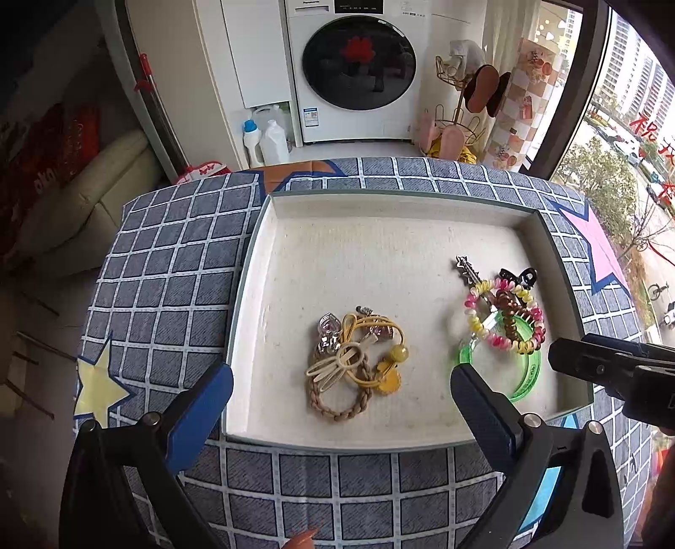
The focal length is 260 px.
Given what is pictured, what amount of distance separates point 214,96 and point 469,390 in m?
1.068

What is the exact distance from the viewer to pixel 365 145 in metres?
1.226

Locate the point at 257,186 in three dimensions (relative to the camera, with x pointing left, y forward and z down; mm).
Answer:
(98, 283, -121)

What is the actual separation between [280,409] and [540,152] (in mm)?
1292

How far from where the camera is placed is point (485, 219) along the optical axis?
24.3 centimetres

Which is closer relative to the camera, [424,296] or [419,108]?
[424,296]

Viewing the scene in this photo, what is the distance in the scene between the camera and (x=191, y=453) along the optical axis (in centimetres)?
6.6

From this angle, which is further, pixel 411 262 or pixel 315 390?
pixel 411 262

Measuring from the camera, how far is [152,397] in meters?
0.176

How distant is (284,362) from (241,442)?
7.4cm

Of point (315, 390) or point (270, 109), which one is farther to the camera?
point (270, 109)

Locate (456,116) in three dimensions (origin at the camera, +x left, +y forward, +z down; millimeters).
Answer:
(-572, 984, -849)

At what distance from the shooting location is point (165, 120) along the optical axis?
2.072 feet

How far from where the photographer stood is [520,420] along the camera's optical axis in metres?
0.063

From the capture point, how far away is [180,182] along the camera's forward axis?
836mm

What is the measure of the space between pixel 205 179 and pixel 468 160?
1240 millimetres

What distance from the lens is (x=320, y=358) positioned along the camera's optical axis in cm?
18.7

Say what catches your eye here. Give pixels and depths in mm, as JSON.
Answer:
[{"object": "shallow white tray", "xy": [380, 202], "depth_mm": 237}]
